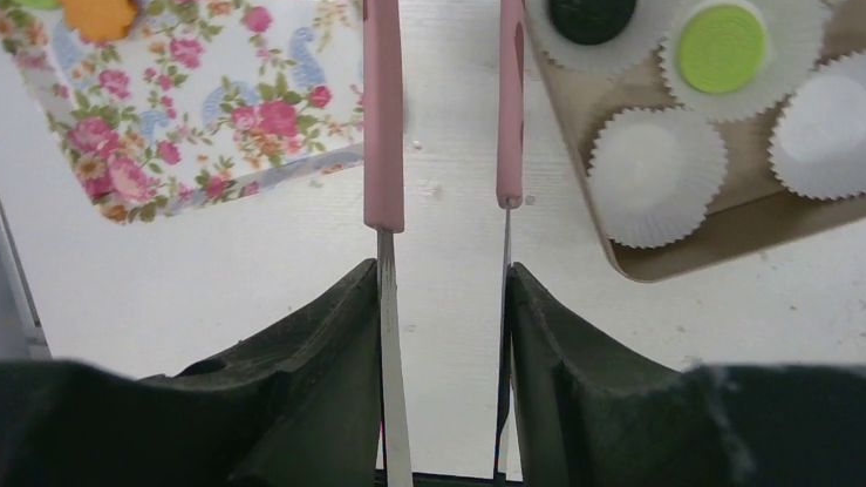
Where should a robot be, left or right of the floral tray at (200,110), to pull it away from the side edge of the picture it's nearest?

Right.

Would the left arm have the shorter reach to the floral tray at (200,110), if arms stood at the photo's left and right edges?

Yes.

